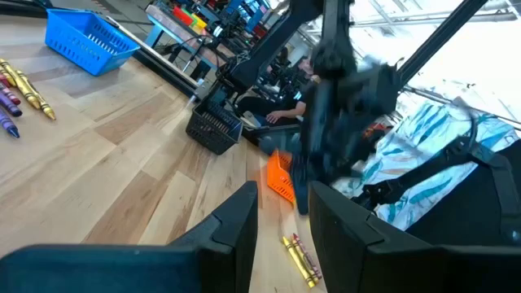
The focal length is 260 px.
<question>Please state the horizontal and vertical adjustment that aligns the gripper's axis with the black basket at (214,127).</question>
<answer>Left by 108mm and down by 85mm</answer>
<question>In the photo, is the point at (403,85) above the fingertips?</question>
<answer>Yes</answer>
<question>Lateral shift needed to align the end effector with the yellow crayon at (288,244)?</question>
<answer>Right by 35mm</answer>
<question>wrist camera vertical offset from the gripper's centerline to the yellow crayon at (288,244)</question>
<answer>Down by 265mm</answer>
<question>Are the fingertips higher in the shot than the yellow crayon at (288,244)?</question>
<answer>Yes</answer>
